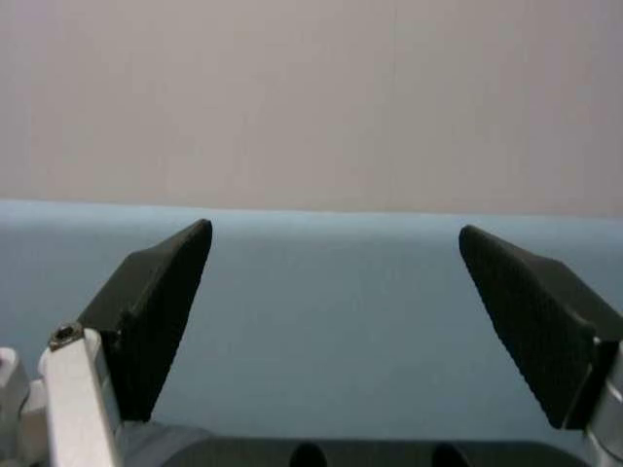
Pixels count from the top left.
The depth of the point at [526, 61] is 42 cm.
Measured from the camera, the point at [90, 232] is 39 cm away.
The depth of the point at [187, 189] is 49 cm.
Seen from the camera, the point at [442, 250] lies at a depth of 33 cm.
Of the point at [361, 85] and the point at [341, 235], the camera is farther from the point at [361, 85].
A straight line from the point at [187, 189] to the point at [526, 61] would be 50 cm long.
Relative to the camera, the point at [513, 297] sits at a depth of 10 cm.
